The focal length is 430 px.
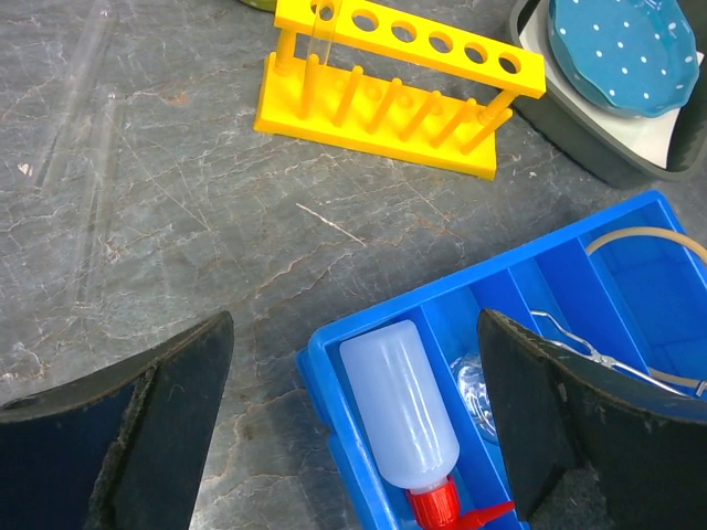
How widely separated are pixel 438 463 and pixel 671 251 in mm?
282

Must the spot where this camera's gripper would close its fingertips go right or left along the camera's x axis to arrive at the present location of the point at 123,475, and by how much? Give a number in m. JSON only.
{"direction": "left", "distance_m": 0.042}

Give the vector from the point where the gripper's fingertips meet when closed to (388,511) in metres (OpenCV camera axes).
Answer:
(0.018, 0.119, 0.092)

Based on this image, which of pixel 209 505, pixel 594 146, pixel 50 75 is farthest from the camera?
pixel 594 146

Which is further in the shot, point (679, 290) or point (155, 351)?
point (679, 290)

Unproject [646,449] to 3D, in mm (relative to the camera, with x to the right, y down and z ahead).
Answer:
(42, 27, 62)

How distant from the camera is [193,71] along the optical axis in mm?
376

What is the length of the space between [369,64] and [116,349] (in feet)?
1.131

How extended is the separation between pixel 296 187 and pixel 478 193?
181 millimetres

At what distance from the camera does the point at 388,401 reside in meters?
0.290

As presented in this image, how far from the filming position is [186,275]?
327 millimetres

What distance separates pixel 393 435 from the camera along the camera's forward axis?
286mm

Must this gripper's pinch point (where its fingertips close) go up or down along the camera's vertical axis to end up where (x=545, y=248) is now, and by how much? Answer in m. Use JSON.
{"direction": "up", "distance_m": 0.032}

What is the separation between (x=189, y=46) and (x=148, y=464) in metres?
0.391

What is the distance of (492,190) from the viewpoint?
17.11 inches

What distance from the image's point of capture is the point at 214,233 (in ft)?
1.122

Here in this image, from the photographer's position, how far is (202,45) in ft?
1.264

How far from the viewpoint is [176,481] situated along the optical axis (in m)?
0.103

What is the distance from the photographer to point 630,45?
48.3cm

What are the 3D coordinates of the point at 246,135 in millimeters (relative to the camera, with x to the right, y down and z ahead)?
(-98, -114, 373)

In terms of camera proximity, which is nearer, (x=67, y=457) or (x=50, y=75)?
(x=67, y=457)

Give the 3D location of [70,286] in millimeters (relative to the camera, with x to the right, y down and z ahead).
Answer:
(-204, 14, 302)

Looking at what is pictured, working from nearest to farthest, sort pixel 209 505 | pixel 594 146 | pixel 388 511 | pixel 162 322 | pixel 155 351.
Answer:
1. pixel 155 351
2. pixel 388 511
3. pixel 209 505
4. pixel 162 322
5. pixel 594 146

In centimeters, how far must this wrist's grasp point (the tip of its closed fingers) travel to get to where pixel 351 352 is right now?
15.6

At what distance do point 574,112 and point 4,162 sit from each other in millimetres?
480

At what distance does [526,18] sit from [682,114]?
22.7 cm

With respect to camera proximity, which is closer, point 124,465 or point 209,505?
point 124,465
